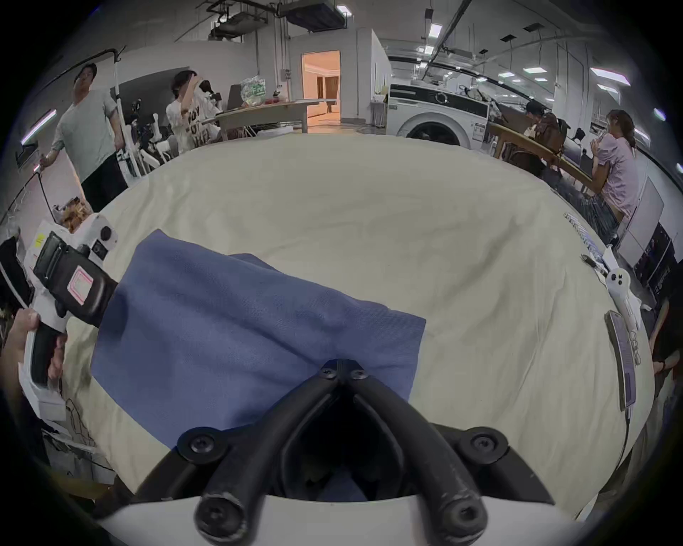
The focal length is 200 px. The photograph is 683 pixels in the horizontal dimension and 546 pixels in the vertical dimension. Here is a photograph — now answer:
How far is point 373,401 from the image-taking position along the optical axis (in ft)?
0.228

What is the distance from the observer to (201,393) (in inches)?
3.90

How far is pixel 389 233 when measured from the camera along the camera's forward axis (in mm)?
215

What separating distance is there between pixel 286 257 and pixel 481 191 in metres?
0.381

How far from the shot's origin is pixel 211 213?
0.262 meters

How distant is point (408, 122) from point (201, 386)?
4.335 ft

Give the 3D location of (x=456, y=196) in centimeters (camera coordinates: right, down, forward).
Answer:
(19.3, -12.8, 28.8)

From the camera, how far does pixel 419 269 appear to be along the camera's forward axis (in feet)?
0.589

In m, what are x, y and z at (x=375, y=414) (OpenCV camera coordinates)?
(0.013, 0.054, 0.064)

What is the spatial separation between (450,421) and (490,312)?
0.099 meters

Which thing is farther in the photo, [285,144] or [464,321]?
[285,144]

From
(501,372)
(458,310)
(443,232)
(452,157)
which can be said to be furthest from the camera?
(452,157)

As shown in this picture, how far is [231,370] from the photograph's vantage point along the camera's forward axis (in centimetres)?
11.1

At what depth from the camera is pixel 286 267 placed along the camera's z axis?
0.183 meters

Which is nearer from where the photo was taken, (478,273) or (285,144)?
(478,273)

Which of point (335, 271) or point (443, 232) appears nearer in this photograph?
point (335, 271)

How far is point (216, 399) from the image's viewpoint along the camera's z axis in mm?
100

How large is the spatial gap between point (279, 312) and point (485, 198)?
0.386 metres

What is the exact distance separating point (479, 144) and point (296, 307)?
53.23 inches

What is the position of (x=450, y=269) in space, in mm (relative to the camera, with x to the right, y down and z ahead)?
(107, -4, 179)

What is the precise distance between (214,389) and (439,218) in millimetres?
294

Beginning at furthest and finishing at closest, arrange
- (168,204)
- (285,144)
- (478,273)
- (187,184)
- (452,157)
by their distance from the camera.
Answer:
(285,144)
(452,157)
(187,184)
(168,204)
(478,273)

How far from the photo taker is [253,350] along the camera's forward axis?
0.387ft
